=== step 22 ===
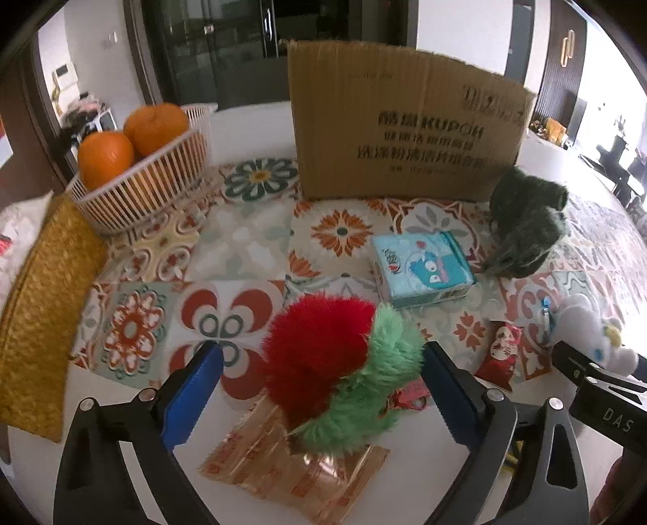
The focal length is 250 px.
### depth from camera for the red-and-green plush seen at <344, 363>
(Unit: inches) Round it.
Approx. 4 in.

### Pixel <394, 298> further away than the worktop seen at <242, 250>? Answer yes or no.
No.

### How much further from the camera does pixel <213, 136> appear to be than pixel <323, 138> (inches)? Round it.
Approx. 8 in.

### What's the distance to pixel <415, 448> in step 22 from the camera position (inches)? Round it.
Approx. 5 in.

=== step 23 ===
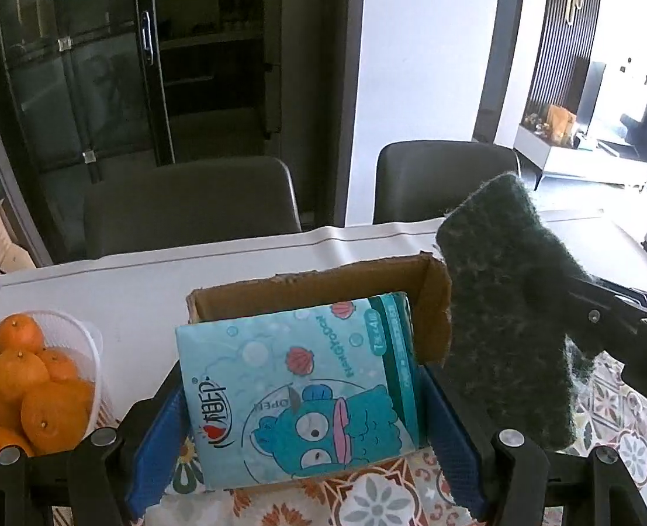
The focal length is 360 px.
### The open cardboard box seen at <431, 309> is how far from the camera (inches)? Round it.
Approx. 14 in.

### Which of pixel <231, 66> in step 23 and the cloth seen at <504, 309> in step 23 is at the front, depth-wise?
The cloth seen at <504, 309> in step 23.

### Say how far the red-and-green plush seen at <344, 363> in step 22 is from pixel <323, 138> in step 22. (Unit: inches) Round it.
Approx. 7 in.

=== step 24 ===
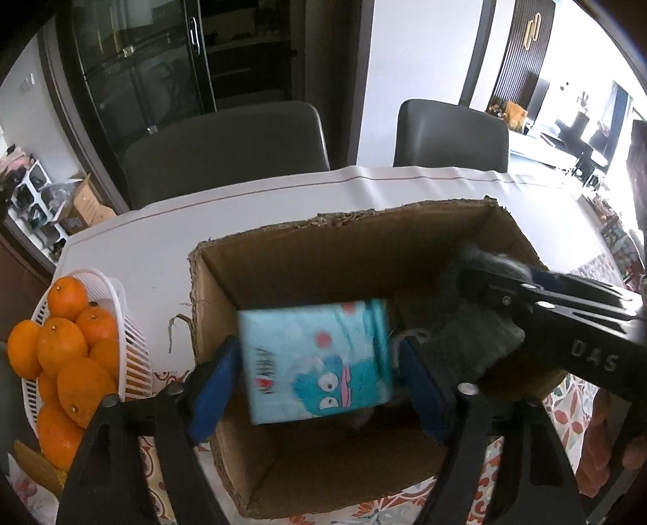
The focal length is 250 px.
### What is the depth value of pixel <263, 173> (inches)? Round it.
Approx. 15 in.

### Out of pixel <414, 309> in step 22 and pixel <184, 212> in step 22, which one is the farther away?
Pixel <184, 212> in step 22.

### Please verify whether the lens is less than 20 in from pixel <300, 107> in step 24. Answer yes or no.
Yes.

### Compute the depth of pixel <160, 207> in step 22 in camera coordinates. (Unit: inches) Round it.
Approx. 10 in.

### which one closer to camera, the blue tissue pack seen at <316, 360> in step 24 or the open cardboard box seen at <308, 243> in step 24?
The blue tissue pack.

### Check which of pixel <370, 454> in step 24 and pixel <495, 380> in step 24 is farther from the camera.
Pixel <495, 380> in step 24.

